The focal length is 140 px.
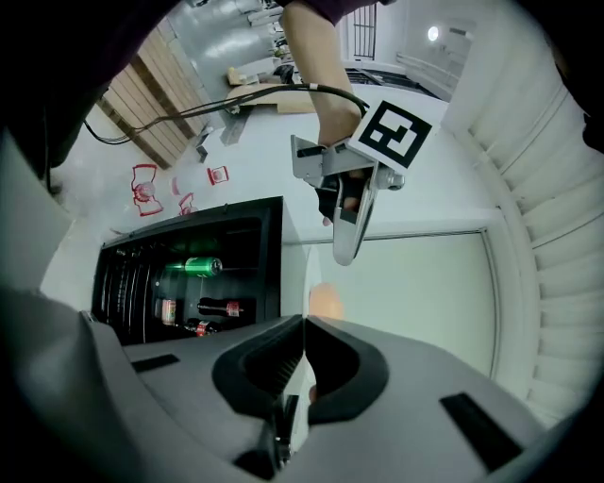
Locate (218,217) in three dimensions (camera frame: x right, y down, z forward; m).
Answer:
(-0.159, -0.048, 0.236)

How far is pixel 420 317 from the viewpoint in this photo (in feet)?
2.203

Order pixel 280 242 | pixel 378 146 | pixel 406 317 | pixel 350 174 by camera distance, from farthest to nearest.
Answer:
1. pixel 406 317
2. pixel 280 242
3. pixel 350 174
4. pixel 378 146

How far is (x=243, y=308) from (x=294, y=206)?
0.583 meters

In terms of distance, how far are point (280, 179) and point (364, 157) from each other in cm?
85.5

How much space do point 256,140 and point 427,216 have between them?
1406mm

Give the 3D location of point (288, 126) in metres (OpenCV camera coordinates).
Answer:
(-0.151, -1.048, 1.069)

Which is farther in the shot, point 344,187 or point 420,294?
point 420,294

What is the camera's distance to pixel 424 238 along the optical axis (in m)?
0.792

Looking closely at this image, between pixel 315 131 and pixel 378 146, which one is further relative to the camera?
pixel 315 131

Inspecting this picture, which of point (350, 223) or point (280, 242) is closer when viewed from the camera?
point (350, 223)

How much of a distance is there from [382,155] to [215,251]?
0.419m

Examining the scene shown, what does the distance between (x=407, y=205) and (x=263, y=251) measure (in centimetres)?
84.3

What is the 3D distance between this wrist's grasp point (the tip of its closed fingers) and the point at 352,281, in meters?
0.760

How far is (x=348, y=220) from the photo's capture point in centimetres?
16.1

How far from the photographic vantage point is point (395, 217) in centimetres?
67.7

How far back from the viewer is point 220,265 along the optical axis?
42.4 centimetres

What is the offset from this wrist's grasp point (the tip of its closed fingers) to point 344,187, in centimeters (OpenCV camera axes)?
(5.2, -11.6, 4.4)

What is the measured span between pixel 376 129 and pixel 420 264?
0.968 m

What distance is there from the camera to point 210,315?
0.436m

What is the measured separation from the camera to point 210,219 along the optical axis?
0.237m

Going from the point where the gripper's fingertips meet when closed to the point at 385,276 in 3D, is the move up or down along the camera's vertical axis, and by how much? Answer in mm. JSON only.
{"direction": "down", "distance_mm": 145}

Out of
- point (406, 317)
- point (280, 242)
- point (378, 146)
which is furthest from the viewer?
point (406, 317)

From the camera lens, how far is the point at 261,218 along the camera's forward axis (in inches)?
8.87

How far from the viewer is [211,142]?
1030mm

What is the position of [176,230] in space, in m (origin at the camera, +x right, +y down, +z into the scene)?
(-0.286, -0.029, 0.255)

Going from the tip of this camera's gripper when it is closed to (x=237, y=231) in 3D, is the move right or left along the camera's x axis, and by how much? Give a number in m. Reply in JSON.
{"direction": "left", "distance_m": 0.128}
